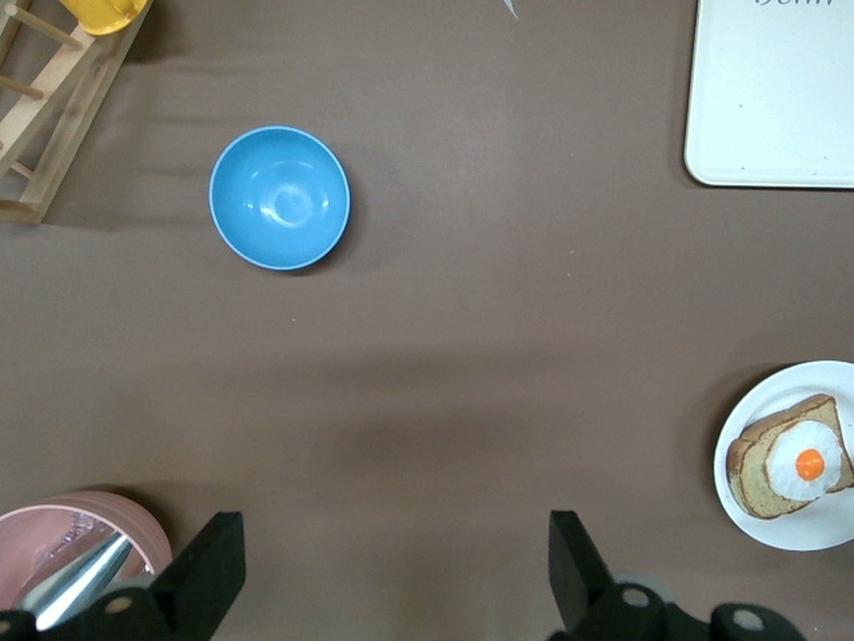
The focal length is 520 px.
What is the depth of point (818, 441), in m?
0.550
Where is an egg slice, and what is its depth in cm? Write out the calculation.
Location: (805, 457)
Edges: (803, 421), (803, 500)
Size in the image = 500 - 421 = 79 px
Real size ~ 8.4 cm
Depth = focal length * real size / size in the image = 520 * 8.4 / 79 = 55.3 cm
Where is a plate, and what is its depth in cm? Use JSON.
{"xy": [819, 526], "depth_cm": 58.3}
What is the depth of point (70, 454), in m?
0.578
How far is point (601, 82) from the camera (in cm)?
52.7
